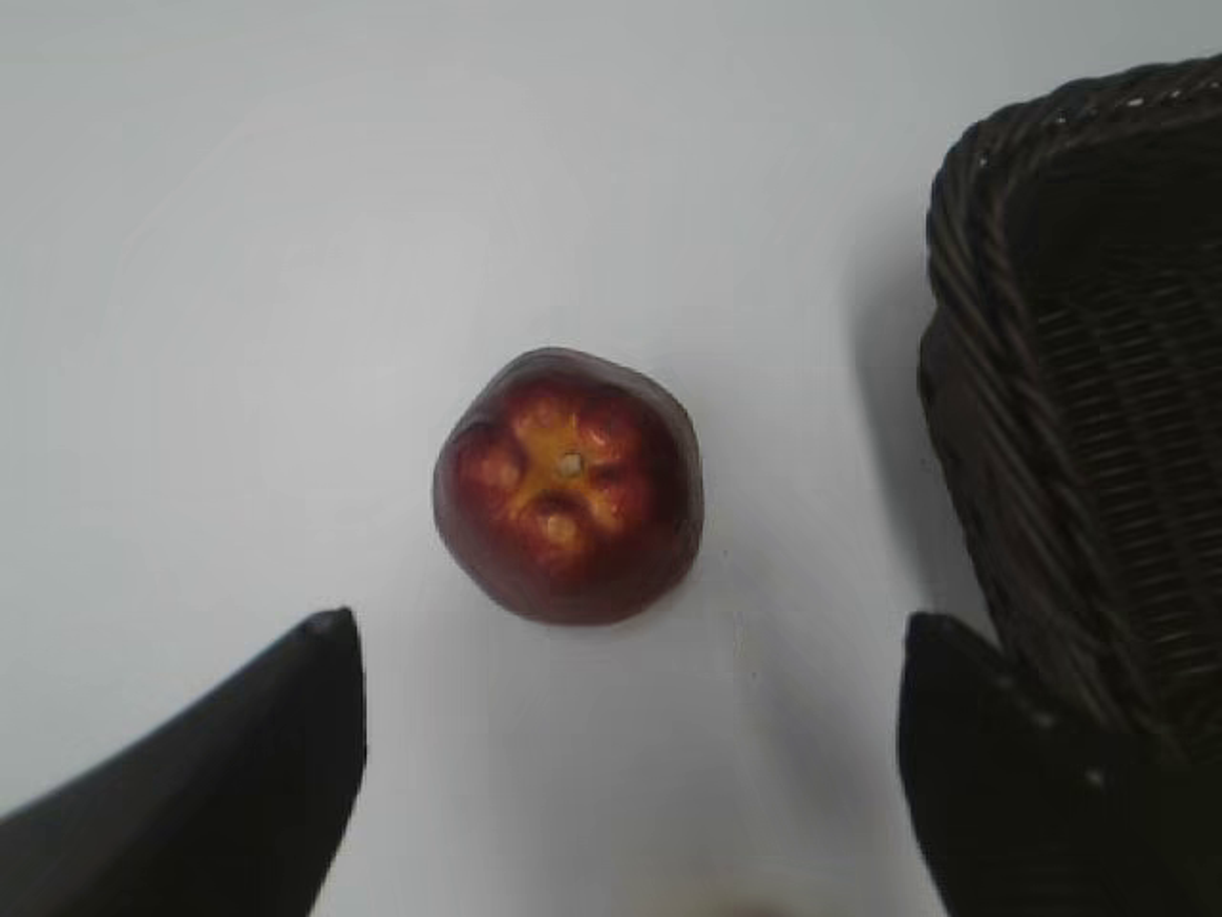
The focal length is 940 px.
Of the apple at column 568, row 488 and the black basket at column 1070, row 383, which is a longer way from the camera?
the black basket
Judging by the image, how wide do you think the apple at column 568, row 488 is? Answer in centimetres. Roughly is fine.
6 cm
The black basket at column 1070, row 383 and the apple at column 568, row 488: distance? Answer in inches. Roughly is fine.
8 in
